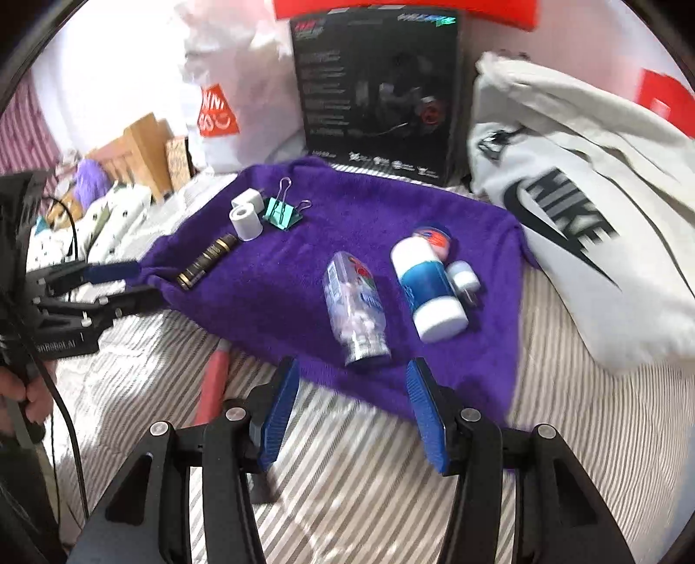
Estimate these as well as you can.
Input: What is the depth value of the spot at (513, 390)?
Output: 13.2 cm
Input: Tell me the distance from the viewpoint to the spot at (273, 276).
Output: 23.8 cm
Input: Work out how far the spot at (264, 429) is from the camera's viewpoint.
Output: 7.0 cm
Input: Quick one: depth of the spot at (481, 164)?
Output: 24.9 cm
